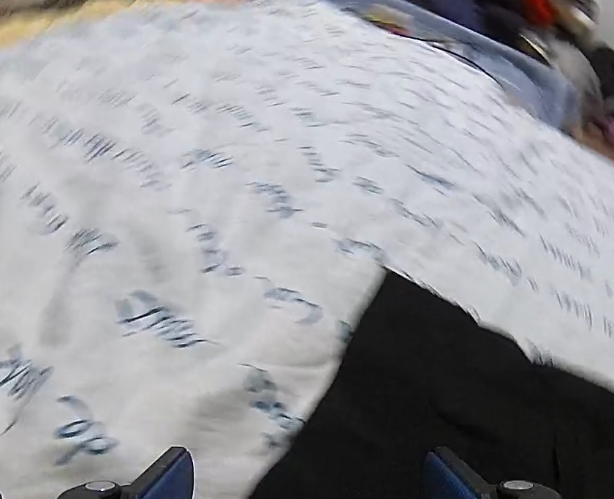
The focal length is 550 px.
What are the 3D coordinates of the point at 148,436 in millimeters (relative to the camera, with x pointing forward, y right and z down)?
(166, -52, 60)

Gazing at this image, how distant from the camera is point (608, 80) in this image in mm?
2203

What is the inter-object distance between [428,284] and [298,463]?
154 mm

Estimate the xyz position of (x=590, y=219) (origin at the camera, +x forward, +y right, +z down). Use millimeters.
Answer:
(492, 279, -37)

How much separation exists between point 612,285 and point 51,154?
0.409 metres

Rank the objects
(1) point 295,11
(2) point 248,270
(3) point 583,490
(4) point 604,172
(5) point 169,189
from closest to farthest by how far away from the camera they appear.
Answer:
(3) point 583,490 < (2) point 248,270 < (5) point 169,189 < (4) point 604,172 < (1) point 295,11

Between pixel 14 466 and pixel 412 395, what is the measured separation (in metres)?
0.153

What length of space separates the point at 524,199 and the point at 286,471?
0.365m

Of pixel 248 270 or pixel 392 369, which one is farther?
pixel 248 270

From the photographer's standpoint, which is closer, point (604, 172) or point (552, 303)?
point (552, 303)

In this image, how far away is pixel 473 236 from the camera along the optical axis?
0.366 metres

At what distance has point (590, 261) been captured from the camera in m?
0.406

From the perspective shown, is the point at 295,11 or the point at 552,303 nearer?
the point at 552,303

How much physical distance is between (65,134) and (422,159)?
0.901ft

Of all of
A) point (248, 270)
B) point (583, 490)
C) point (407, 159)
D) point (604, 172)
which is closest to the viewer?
point (583, 490)

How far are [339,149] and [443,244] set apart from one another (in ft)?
0.384

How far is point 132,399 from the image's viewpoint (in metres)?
0.176

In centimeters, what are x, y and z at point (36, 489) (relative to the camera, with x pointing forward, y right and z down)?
(13.3, -7.9, 6.7)

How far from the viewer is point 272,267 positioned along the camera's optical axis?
0.901ft

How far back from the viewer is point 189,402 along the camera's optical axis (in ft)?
0.600

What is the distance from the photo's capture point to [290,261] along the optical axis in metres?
0.283

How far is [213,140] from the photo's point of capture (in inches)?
14.62

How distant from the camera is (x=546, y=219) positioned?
0.439 m
